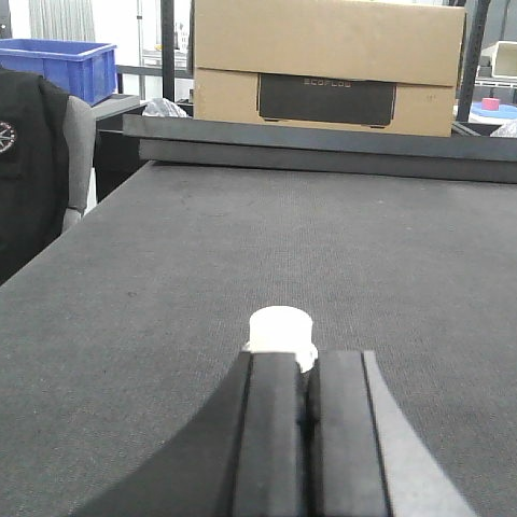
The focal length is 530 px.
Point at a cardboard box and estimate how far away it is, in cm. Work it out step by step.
Location: (360, 65)
Edges: (194, 54), (458, 72)
Apparent size = √((458 - 194)² + (72 - 54)²) = 265 px
Real size ≈ 46.6 cm
Distance = focal length × real size / apparent size = 530 × 46.6 / 265 = 93.2 cm
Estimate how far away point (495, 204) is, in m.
0.82
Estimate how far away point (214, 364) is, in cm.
38.9
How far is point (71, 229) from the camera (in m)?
0.65
